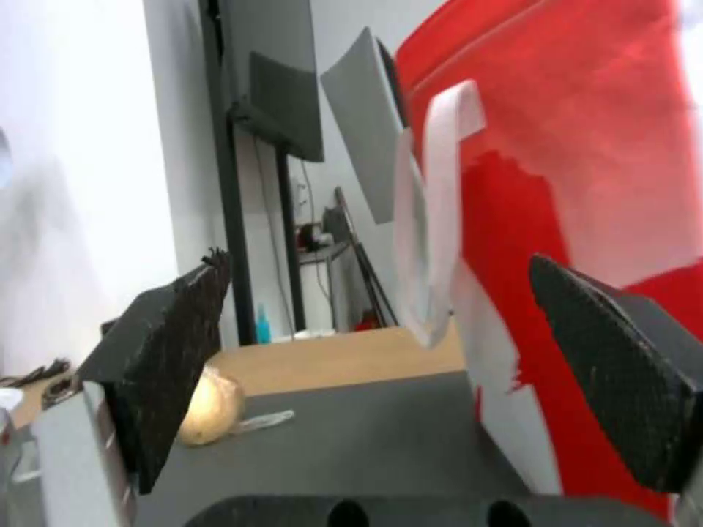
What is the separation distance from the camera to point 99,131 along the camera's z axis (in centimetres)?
84.0

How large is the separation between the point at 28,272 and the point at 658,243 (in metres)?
1.20

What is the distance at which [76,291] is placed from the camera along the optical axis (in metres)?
0.88

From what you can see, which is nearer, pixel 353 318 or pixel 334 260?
pixel 334 260

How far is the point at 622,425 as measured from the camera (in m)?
0.08

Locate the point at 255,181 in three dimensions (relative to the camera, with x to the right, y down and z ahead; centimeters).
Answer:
(-32.7, -20.3, 120.4)

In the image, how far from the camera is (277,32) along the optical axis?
1.12 m

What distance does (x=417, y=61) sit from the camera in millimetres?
235

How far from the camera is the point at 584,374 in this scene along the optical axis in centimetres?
9.6

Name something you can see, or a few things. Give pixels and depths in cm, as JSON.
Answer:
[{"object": "bag", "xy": [586, 182], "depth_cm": 17.1}]

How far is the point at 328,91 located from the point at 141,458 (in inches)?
77.28

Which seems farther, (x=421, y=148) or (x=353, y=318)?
(x=353, y=318)

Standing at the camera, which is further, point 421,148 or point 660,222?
point 421,148

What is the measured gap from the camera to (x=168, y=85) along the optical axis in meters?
0.87

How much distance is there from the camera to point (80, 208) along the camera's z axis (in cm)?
86.1

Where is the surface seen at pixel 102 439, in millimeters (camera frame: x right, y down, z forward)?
(-45, 24, 64)

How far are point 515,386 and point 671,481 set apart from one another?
0.17 metres

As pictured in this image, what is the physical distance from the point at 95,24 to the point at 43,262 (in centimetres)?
45.4
